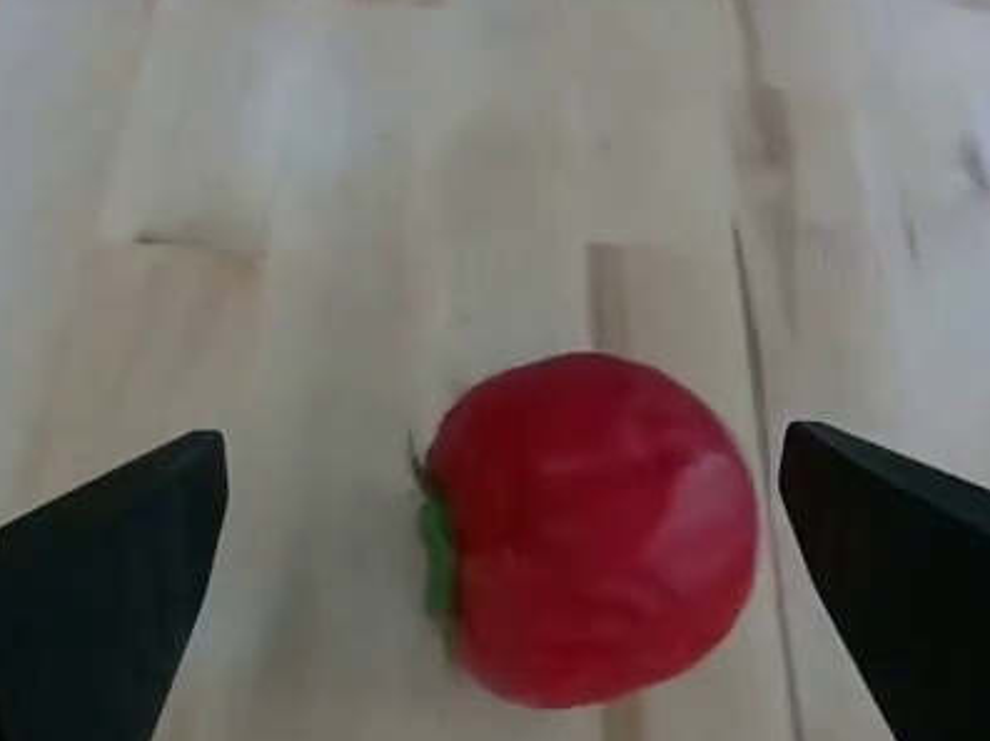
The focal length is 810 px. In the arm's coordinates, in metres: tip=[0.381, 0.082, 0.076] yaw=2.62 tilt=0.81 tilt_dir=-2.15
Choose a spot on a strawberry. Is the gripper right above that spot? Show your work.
Strawberry: pixel (589, 525)
Going straight down, the gripper lands at: (499, 521)
Offset right in the picture ≈ 0.014 m
Offset up in the picture ≈ -0.002 m
Picture right, in the arm's axes = (cos(yaw), sin(yaw)) = (cos(2.62), sin(2.62)) = (-0.867, 0.498)
Picture up, in the arm's axes = (-sin(yaw), cos(yaw)) = (-0.498, -0.867)
Move = offset right * picture right + offset up * picture up = 0.014 * (-0.867, 0.498) + (-0.002) * (-0.498, -0.867) = (-0.011, 0.009) m
New position = tip + move = (0.381, 0.082) + (-0.011, 0.009) = (0.370, 0.091) m
Length of the move = sqrt((-0.011)^2 + 0.009^2) = 0.014 m
Lined up (within 0.02 m)? 0.014 < 0.02, so yes
